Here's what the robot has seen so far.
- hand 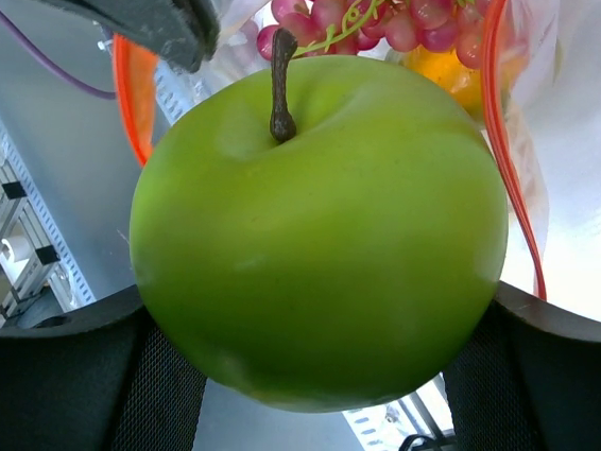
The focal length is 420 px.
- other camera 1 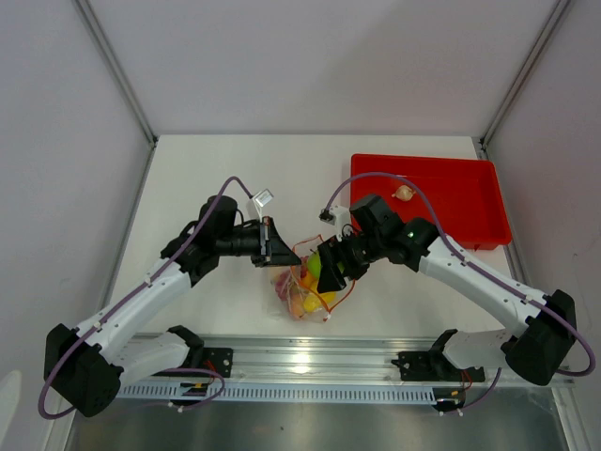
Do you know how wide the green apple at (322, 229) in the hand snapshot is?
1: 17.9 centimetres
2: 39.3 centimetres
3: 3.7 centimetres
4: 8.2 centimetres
4: 8.2 centimetres
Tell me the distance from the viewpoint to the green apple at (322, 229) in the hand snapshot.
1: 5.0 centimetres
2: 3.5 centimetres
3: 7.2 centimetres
3: 7.2 centimetres
